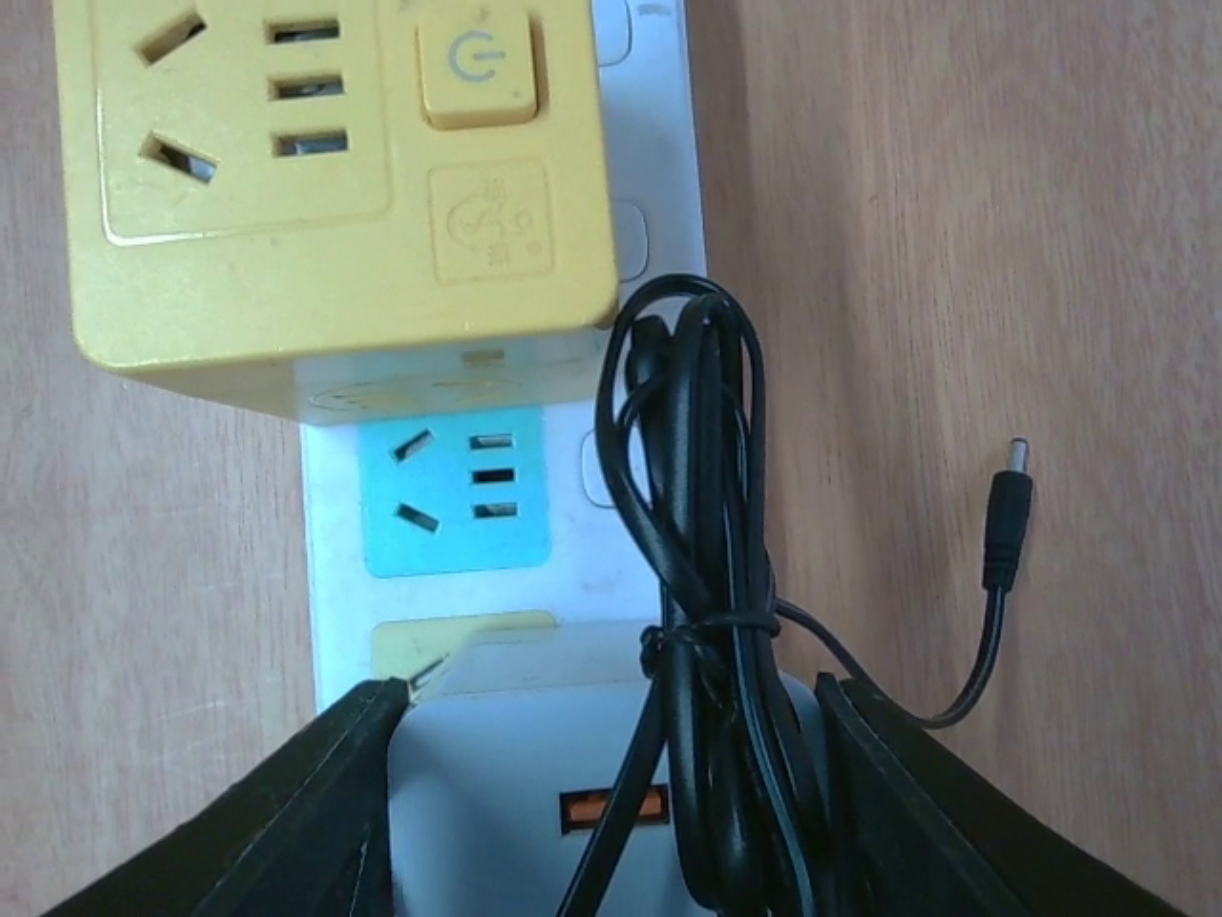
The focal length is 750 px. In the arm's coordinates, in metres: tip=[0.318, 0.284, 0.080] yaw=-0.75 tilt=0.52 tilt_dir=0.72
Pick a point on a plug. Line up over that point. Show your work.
Plug: pixel (518, 767)
Where the gripper would land: (610, 719)
Offset right in the picture ≈ -0.011 m
Offset up in the picture ≈ -0.002 m
Picture right, in the arm's axes = (cos(yaw), sin(yaw)) = (cos(-0.75), sin(-0.75)) = (0.732, -0.682)
Picture up, in the arm's axes = (-sin(yaw), cos(yaw)) = (0.682, 0.732)
Move = offset right · picture right + offset up · picture up = -0.011 · (0.732, -0.682) + (-0.002) · (0.682, 0.732) = (-0.009, 0.006) m
Goal = tip + move = (0.318, 0.284) + (-0.009, 0.006) = (0.309, 0.290) m
Length of the move = √((-0.009)² + 0.006²) = 0.011 m
Already lined up (within 0.02 m)? 0.011 < 0.02, so yes
